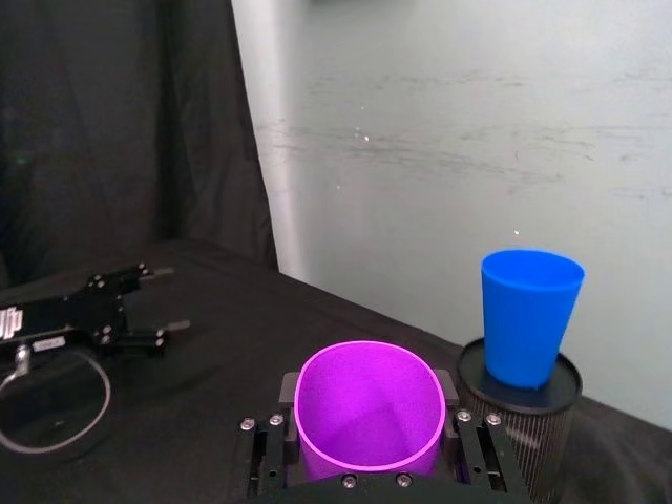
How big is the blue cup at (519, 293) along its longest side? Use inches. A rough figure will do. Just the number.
4
